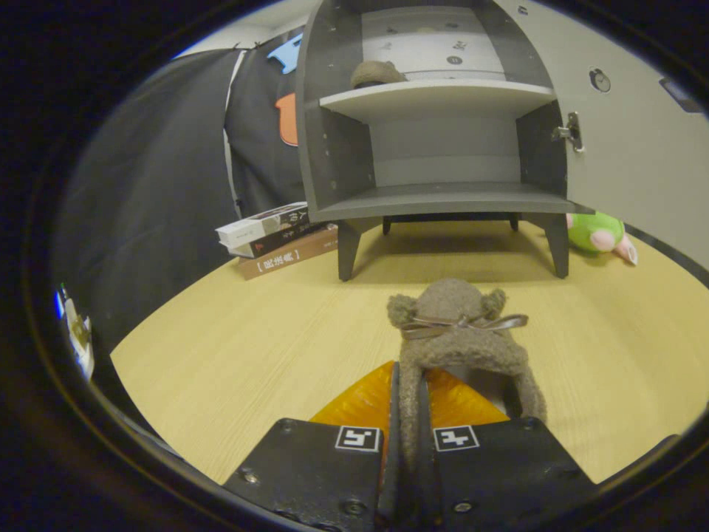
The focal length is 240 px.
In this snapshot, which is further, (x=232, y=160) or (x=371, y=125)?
(x=232, y=160)

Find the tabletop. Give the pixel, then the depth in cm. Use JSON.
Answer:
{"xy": [235, 355], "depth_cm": 25.6}

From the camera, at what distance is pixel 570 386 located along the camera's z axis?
0.367 ft

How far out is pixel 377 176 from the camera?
520 millimetres

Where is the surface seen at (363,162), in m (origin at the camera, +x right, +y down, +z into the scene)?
(0.009, -0.246, 0.451)

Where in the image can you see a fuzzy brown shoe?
(456, 332)

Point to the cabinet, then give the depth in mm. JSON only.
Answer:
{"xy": [435, 133], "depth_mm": 419}

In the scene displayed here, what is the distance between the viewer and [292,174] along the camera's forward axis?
0.810 m

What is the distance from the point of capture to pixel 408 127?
43.0 centimetres

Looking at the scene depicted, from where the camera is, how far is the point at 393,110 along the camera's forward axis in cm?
34.2

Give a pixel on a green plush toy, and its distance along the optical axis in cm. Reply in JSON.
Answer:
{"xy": [601, 235], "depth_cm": 22.7}

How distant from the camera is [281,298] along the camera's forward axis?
1.227ft

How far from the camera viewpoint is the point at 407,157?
47.3 cm

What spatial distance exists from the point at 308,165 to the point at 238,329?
27.8cm

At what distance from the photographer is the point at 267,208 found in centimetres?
92.0

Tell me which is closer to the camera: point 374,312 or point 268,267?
point 374,312

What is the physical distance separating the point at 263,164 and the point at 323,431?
0.997 metres

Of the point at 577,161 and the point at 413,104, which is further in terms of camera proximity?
the point at 413,104

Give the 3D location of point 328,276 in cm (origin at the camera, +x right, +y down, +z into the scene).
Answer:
(-4.6, 2.1, 41.3)

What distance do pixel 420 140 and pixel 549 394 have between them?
21.75 inches

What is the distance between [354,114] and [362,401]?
469 millimetres
